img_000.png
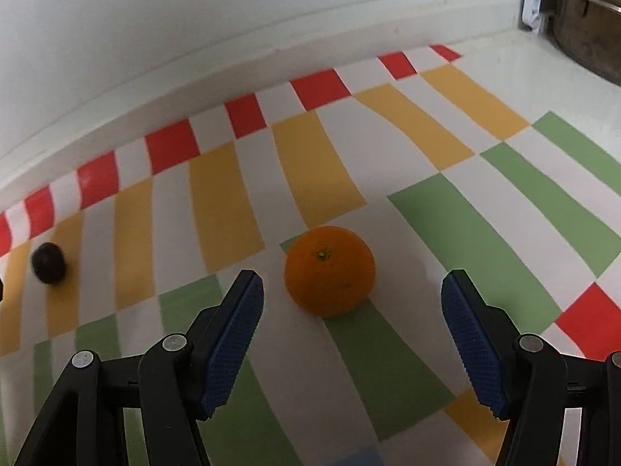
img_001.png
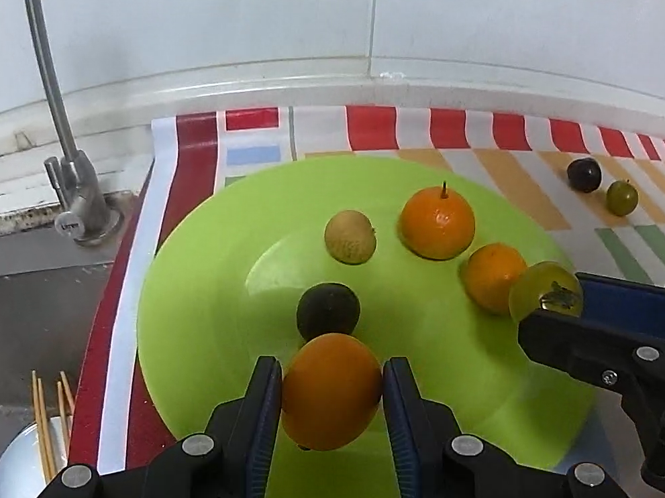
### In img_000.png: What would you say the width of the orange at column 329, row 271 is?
4.1 cm.

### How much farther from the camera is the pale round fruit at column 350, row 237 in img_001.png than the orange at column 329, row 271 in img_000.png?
6.8 cm.

